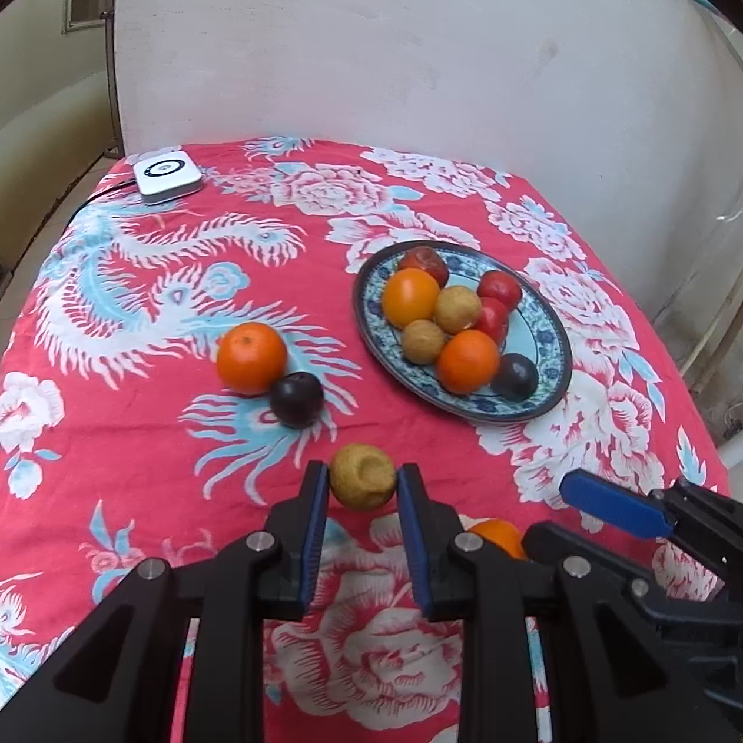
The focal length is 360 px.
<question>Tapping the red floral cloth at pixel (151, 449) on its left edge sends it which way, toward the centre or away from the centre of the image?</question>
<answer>toward the centre</answer>
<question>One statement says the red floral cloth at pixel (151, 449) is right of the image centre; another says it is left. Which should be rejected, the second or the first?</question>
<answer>the first</answer>
